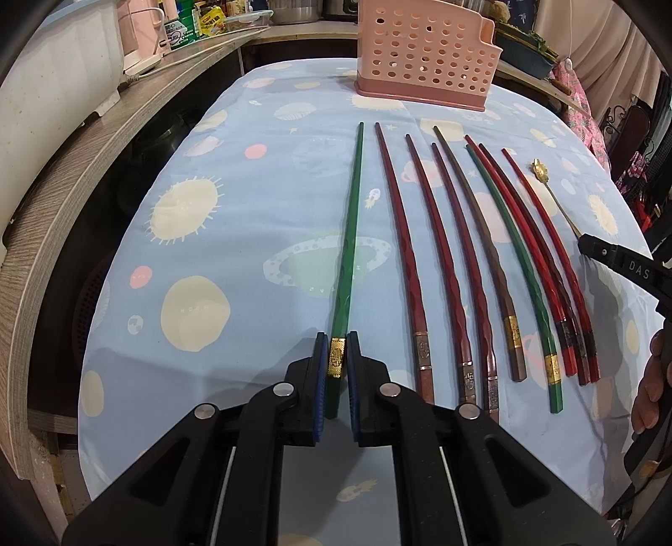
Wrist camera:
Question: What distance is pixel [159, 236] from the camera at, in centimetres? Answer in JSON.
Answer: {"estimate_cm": 16}

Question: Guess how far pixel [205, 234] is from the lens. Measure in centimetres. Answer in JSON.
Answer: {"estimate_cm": 16}

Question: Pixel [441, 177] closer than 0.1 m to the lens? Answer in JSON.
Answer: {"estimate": false}

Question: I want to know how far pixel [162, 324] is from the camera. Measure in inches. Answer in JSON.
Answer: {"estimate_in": 5}

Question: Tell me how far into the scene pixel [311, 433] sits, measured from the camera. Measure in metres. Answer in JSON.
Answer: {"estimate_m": 0.06}

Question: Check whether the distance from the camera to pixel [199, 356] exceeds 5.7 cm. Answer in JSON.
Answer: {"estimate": true}

